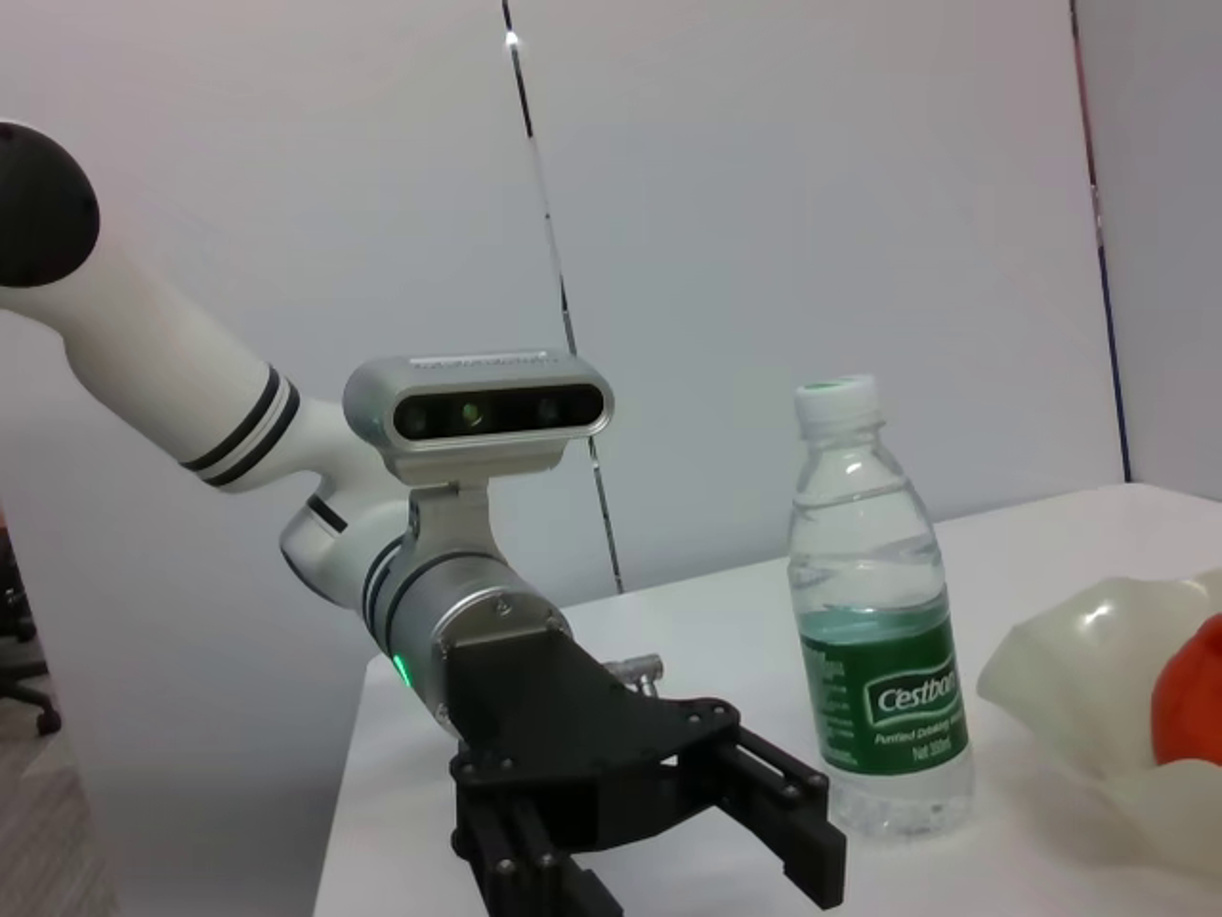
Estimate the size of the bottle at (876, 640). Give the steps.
Real size ≈ 17.8 cm
Endpoints: (833, 380), (910, 838)
Apparent size = √((910 − 833)² + (838 − 380)²) = 464 px
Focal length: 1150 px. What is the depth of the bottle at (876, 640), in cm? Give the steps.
Distance = focal length × real size / apparent size = 1150 × 17.8 / 464 = 44.1 cm
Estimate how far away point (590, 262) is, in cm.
83.6
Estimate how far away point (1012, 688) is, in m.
0.449
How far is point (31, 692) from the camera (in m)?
2.960
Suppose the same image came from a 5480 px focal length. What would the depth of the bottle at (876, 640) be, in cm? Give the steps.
Distance = focal length × real size / apparent size = 5480 × 17.8 / 464 = 210.2 cm
